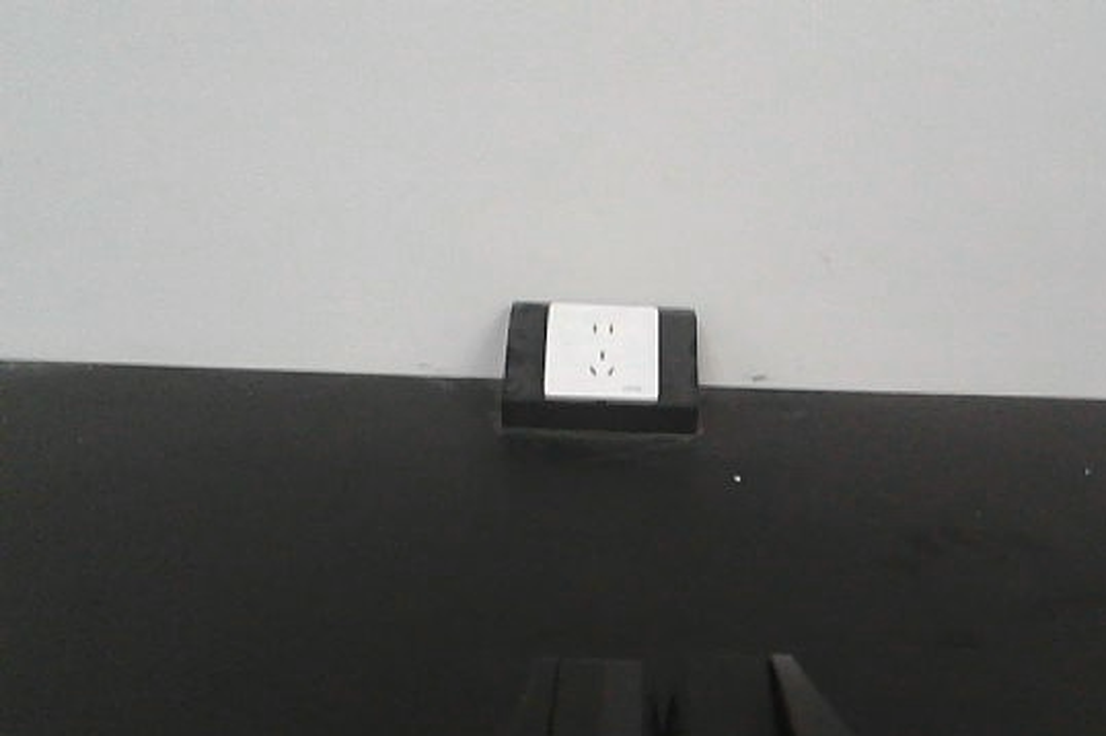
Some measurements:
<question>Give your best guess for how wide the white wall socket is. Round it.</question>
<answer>0.09 m</answer>
